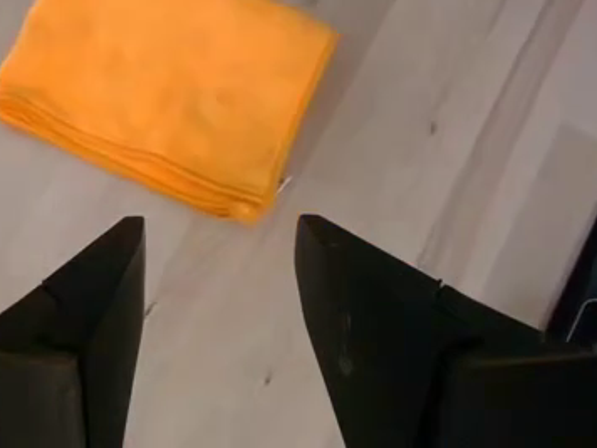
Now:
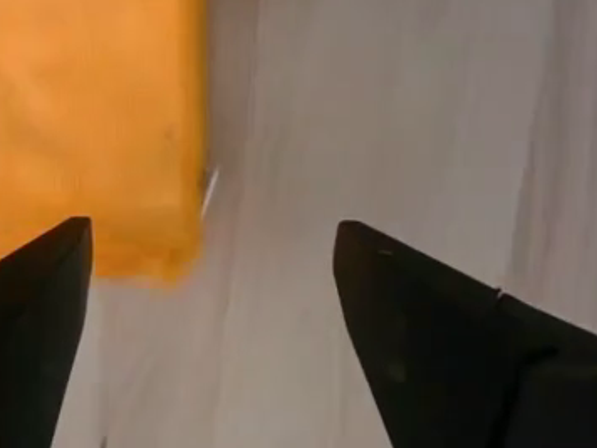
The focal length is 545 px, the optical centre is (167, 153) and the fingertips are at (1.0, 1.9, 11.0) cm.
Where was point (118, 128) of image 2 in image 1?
[248, 137]
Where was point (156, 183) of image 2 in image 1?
[257, 171]
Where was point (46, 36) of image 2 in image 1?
[229, 77]
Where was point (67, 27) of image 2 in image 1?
[242, 79]
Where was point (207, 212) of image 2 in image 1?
[279, 194]
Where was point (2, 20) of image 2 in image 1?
[210, 61]
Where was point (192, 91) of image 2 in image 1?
[291, 136]
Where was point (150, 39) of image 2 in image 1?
[281, 103]
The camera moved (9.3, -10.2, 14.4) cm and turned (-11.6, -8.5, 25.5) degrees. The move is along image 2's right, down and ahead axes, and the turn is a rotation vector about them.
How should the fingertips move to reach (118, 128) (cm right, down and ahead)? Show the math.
Match in image 1: (248, 137)
Lens distortion: small
With the camera's turn undone = (248, 137) rotated by (11.6, 8.5, -25.5) degrees = (294, -29)
Disparity in x = 294 - 118 = 176 px
Pixels from centre = 294 - 167 = 127 px
Depth = (focal length × move right - pixels from centre × move ahead) / disparity = (545 × 9.3 - 127 × 14.4) / 176 = (5068.5 - 1828.8) / 176 = 3239.7 / 176 = 18.4 cm
Right of the camera = (x - centre x) × depth / focal length = (118 - 167) × 18.4 / 545 = -1.7 cm
Down from the camera = (y - centre y) × depth / focal length = (128 - 153) × 18.4 / 545 = -0.8 cm
From the fingertips = (right, down, depth) - fingertips = (-1.7, -0.8, 18.4) - (1.0, 1.9, 11.0) = (-2.7, -2.7, 7.4) cm
If I closed now, would that point be between the fingertips? no
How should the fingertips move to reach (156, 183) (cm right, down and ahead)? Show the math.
Match in image 1: (257, 171)
Lens distortion: small
With the camera's turn undone = (257, 171) rotated by (11.6, 8.5, -25.5) degrees = (317, 0)
Disparity in y = 0 - 183 = -183 px
Pixels from centre = 0 - 153 = -153 px
Depth = (focal length × move down - pixels from centre × move ahead) / disparity = (545 × (-10.2) - (-153) × 14.4) / (-183) = (-5559 - (-2203.2)) / (-183) = -3355.8 / (-183) = 18.3 cm
Right of the camera = (x - centre x) × depth / focal length = (156 - 167) × 18.3 / 545 = -0.4 cm
Down from the camera = (y - centre y) × depth / focal length = (183 - 153) × 18.3 / 545 = 1.0 cm
From the fingertips = (right, down, depth) - fingertips = (-0.4, 1.0, 18.3) - (1.0, 1.9, 11.0) = (-1.4, -0.9, 7.3) cm
If I closed now, would that point be between the fingertips? no
